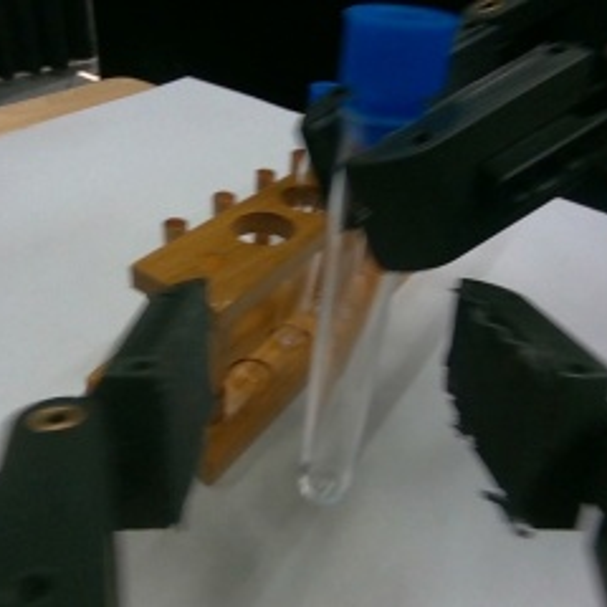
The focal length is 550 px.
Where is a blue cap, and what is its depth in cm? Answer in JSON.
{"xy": [398, 34], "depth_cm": 7.6}
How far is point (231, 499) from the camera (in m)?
0.203
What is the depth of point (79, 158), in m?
0.408
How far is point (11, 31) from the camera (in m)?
2.087
